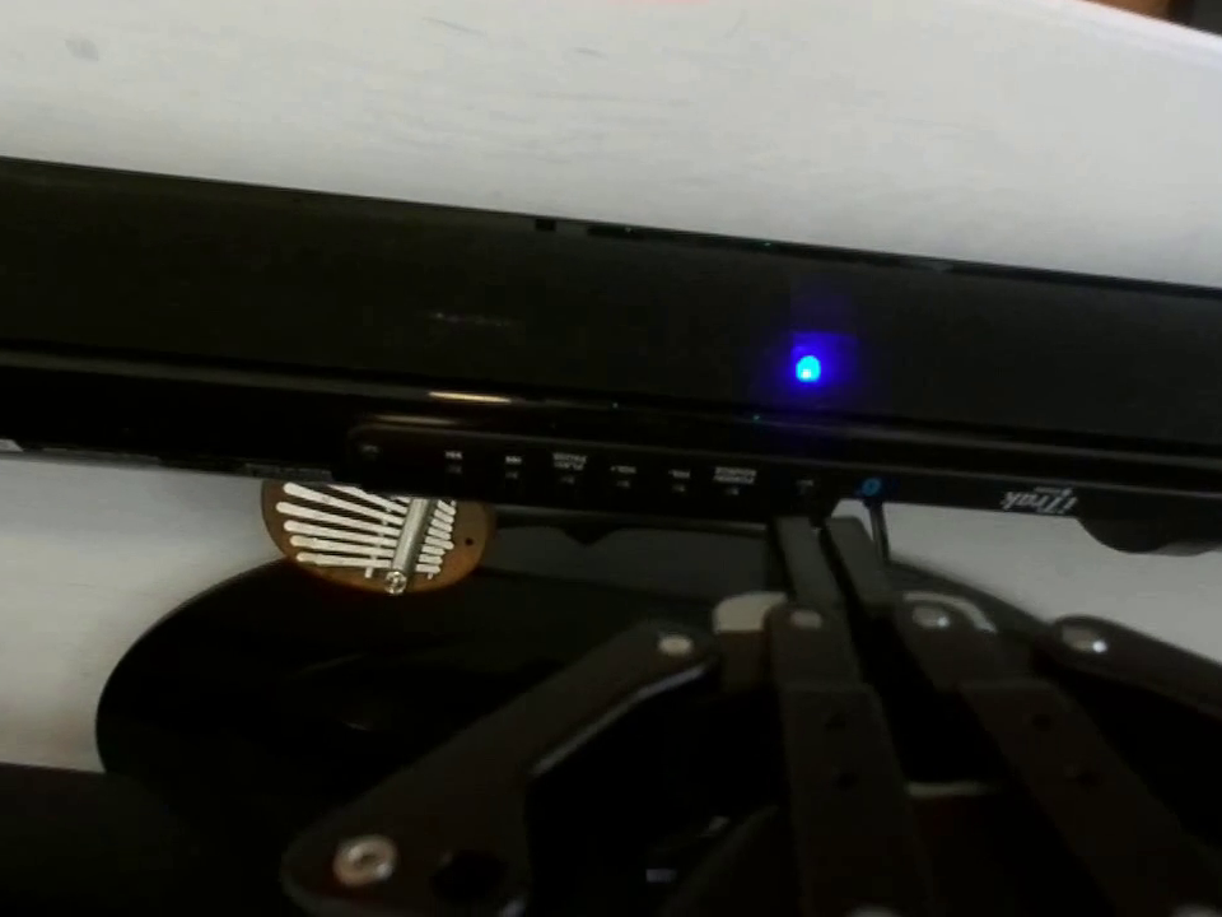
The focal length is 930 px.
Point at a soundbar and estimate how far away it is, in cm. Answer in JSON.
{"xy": [91, 313], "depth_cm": 20.4}
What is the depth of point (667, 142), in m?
0.265
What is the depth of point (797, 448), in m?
0.215
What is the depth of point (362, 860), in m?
0.084
